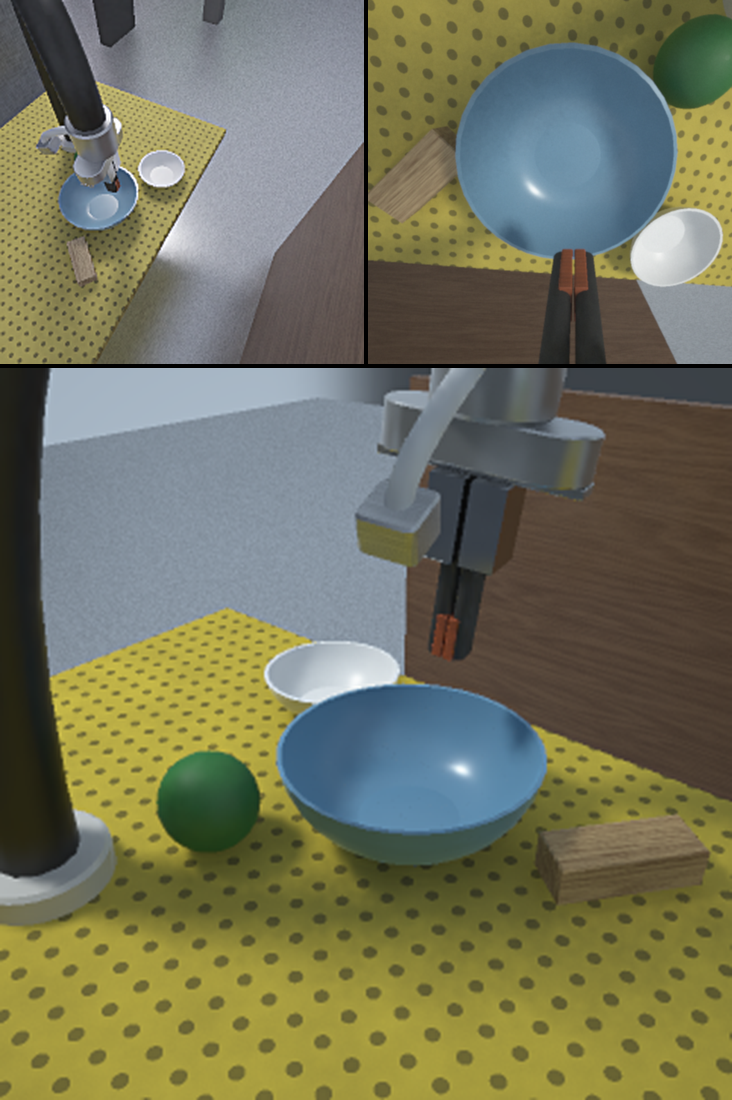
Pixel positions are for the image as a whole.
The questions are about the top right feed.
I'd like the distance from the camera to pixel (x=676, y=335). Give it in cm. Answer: The depth is 128.9 cm.
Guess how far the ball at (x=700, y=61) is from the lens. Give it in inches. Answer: Approximately 5.0 in.
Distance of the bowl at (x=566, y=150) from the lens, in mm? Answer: The depth is 210 mm.
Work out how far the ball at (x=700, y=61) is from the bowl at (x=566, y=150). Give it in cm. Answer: It's about 13.0 cm.
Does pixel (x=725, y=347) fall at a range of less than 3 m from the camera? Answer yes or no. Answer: Yes
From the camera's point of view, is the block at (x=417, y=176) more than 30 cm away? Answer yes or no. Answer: No
